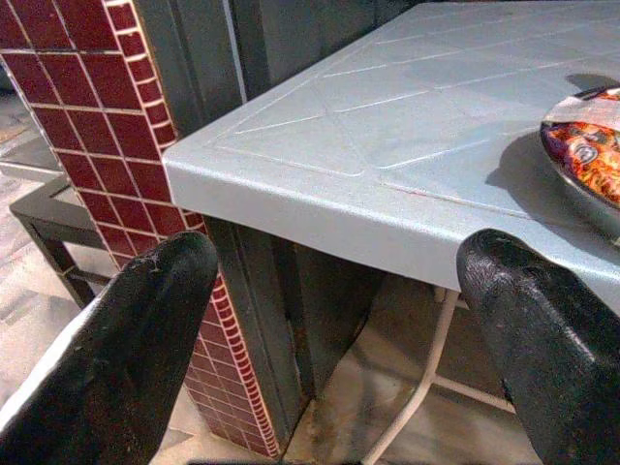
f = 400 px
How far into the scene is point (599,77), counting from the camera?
It's about 38.9 centimetres away.

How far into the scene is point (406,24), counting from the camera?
It's about 63.6 centimetres away.

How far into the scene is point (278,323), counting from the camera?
It's about 65.6 centimetres away.

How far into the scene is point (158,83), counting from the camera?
It's about 33.2 centimetres away.

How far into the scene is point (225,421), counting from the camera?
It's about 78.5 centimetres away.

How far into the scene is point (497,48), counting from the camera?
It's about 49.0 centimetres away.

